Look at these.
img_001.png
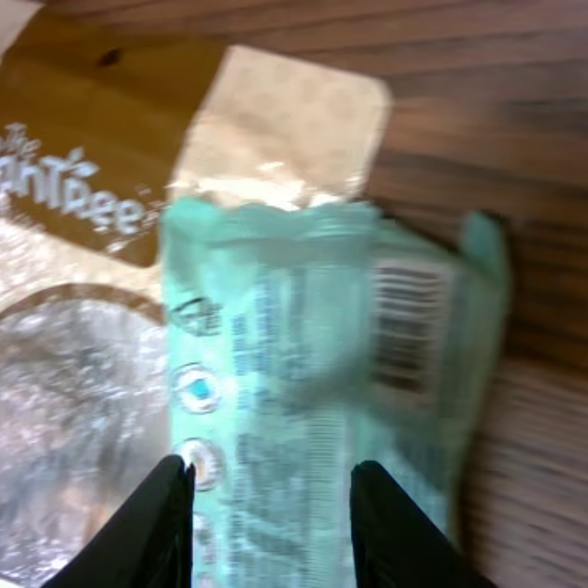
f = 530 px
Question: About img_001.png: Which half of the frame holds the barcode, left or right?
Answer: right

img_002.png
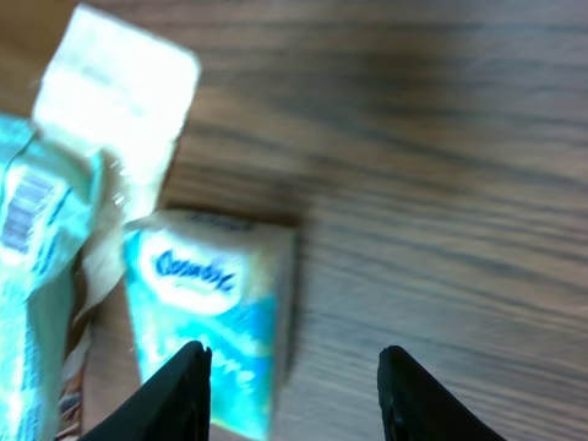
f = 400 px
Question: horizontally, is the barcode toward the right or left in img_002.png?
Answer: left

